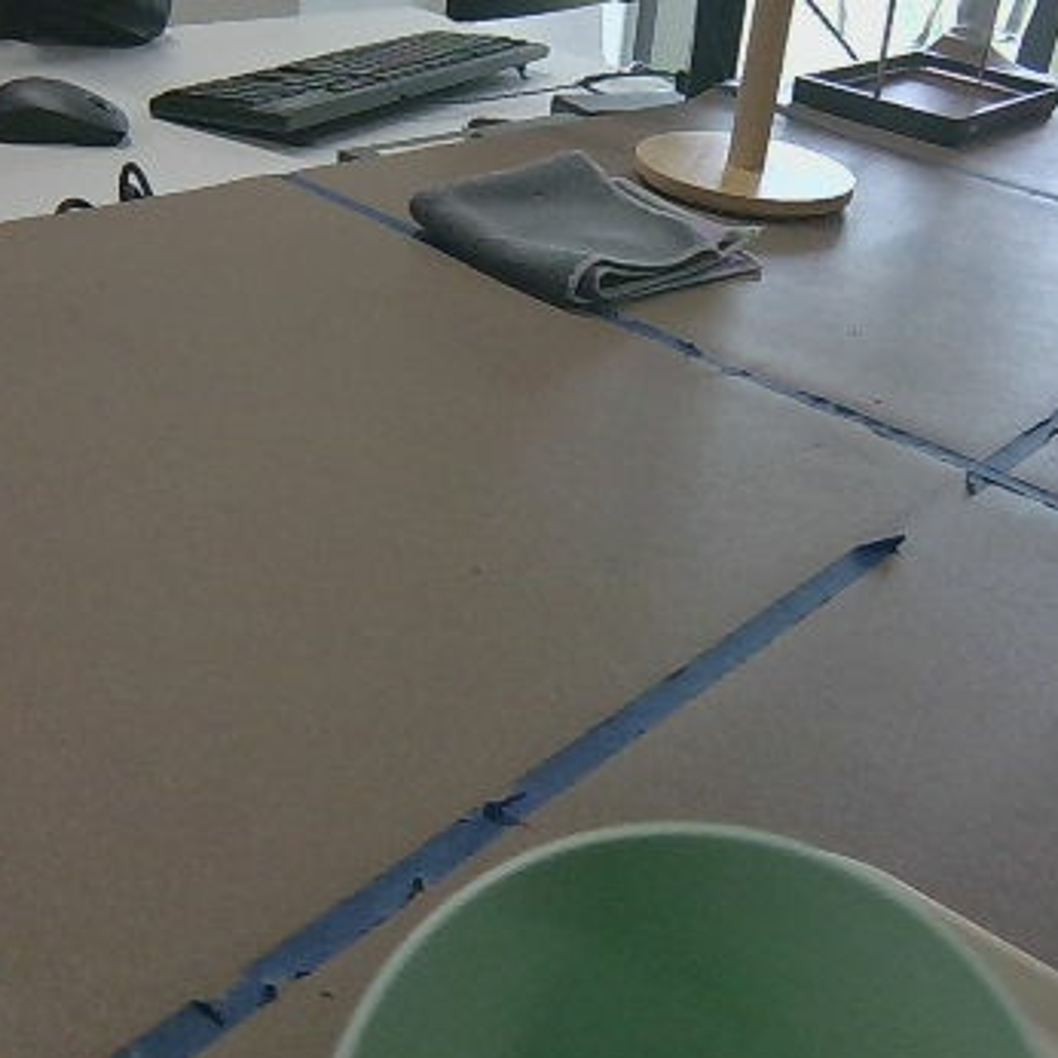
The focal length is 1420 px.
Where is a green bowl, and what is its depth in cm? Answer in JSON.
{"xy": [671, 998], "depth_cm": 22.1}
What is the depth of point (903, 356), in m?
0.609
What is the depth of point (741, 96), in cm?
79.1
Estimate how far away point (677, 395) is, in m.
0.543
